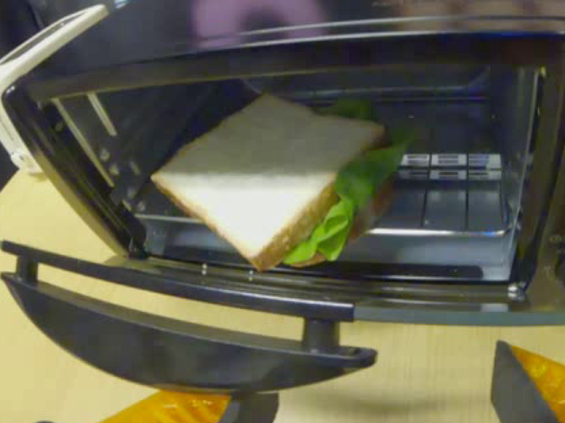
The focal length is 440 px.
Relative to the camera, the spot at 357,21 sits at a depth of 148 mm.
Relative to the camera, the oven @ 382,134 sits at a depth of 233 mm.
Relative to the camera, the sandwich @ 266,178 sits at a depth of 230 mm.
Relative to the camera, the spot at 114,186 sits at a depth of 289 mm.
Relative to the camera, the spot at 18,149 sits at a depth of 494 mm.
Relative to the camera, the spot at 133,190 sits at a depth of 306 mm.
